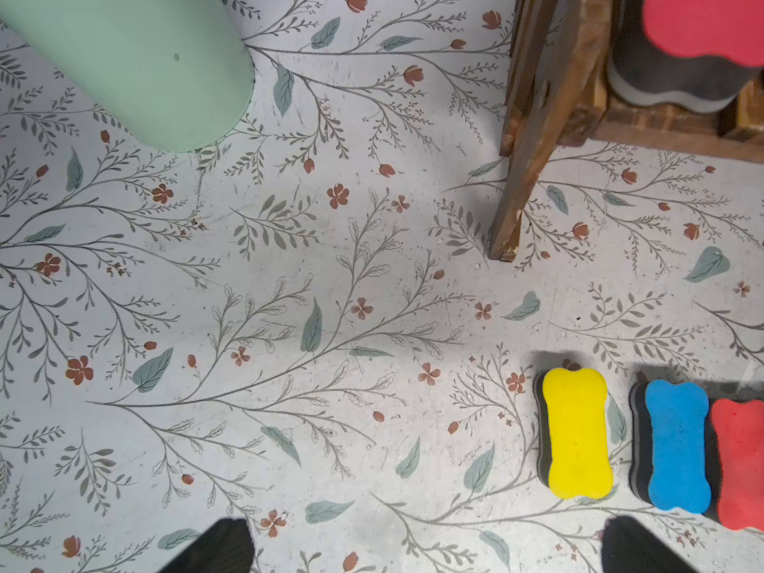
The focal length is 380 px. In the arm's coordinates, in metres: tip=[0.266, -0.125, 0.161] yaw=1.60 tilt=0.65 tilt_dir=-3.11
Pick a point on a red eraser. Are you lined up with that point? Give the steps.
Red eraser: at (734, 25)
Spot straight below the gripper: (420, 452)
Offset right in the picture ≈ 0.080 m
Offset up in the picture ≈ 0.119 m
Picture right, in the arm's axes = (cos(yaw), sin(yaw)) = (cos(1.60), sin(1.60)) = (-0.029, 1.000)
Picture up, in the arm's axes = (-sin(yaw), cos(yaw)) = (-1.000, -0.029)
Move = offset right × picture right + offset up × picture up = 0.080 × (-0.029, 1.000) + 0.119 × (-1.000, -0.029) = (-0.121, 0.077) m
New position = tip + move = (0.266, -0.125) + (-0.121, 0.077) = (0.145, -0.048) m
Distance to move = √((-0.121)² + 0.077²) = 0.143 m
Lined up (within 0.02 m)? 0.143 ≥ 0.02, so no
